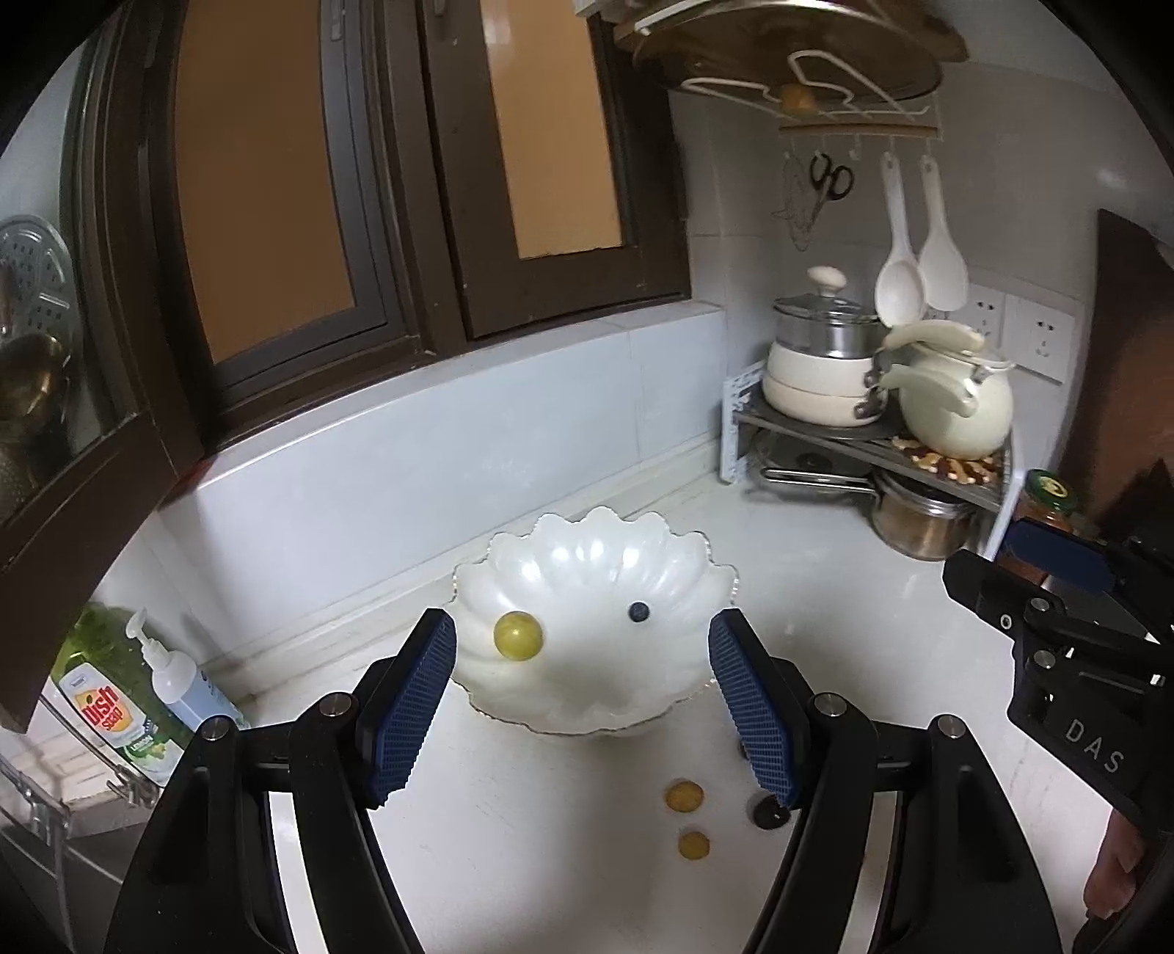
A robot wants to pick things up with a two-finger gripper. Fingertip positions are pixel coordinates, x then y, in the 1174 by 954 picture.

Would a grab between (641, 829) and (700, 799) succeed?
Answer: No

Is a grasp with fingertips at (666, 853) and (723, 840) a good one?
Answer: Yes

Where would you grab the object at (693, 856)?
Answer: [[666, 839], [723, 856]]

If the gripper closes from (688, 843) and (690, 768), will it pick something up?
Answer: No

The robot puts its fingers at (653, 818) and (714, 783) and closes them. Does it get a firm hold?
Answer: Yes

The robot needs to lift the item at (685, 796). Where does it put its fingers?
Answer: [[655, 796], [717, 804]]

